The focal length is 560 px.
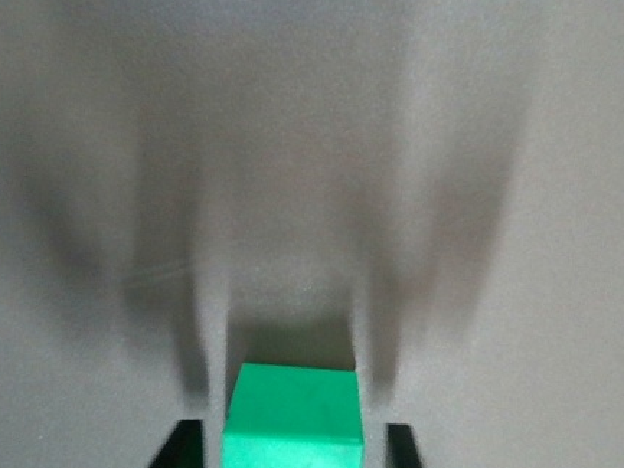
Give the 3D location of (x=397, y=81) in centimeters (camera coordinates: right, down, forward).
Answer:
(2.2, -3.9, 14.5)

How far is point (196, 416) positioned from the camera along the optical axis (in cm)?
17.2

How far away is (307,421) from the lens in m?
0.14

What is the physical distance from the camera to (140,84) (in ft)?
0.48

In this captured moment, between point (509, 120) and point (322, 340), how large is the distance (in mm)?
81

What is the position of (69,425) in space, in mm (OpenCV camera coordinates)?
(-76, 60, 173)

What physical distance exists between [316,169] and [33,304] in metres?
0.09

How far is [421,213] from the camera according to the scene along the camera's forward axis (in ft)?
0.51

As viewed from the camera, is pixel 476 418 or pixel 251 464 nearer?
pixel 251 464

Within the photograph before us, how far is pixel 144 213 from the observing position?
0.510 ft

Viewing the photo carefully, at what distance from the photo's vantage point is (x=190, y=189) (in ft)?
0.50

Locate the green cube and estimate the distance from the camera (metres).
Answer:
(290, 467), 0.130 metres

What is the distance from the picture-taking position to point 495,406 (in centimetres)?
17.1

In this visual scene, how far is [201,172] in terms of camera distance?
152 millimetres

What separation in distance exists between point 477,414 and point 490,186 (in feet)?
0.24

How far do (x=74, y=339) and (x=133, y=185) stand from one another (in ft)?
0.17

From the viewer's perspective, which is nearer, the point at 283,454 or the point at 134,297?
the point at 283,454
